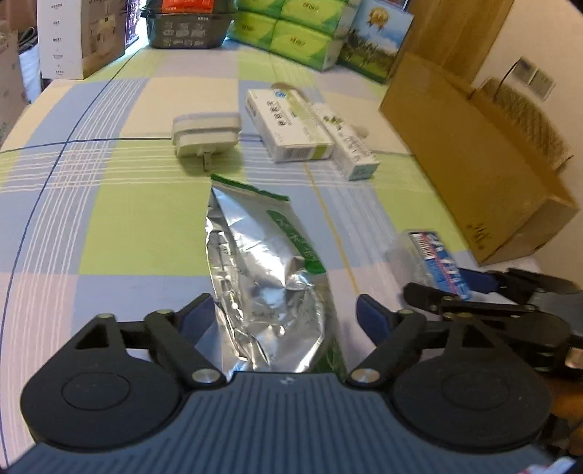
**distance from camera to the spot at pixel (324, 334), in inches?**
4.6 inches

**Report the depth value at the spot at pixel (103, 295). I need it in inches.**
6.2 inches

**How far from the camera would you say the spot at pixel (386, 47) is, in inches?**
19.1 inches

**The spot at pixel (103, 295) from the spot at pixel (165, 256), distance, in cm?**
5.7 centimetres

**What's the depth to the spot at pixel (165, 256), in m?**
0.189 metres

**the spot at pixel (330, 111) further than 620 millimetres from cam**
Nope

